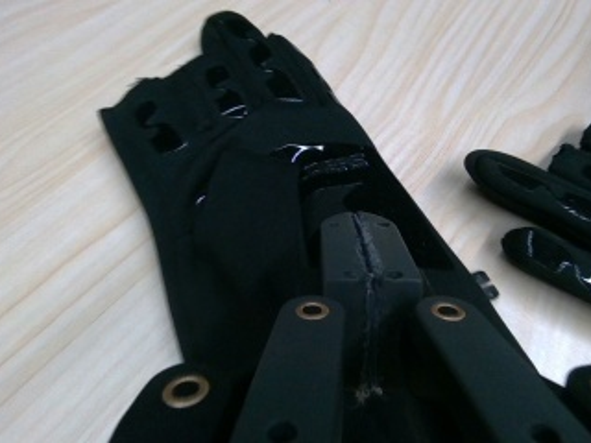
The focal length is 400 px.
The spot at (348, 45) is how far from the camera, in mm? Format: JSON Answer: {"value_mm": 218}
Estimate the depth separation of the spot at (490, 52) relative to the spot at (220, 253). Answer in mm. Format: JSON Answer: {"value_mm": 81}
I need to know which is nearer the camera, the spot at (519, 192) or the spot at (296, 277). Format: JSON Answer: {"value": "spot at (296, 277)"}
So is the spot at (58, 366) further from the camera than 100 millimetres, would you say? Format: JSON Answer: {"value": true}
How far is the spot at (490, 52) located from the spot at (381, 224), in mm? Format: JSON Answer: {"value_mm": 167}
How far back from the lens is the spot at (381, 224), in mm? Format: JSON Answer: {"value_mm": 107}
